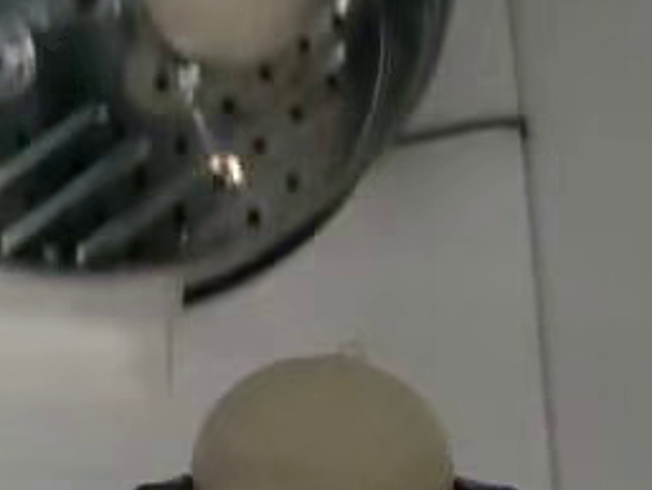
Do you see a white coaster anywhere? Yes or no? No.
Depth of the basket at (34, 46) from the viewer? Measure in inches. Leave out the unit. 14.5
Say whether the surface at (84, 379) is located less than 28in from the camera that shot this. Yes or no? Yes.
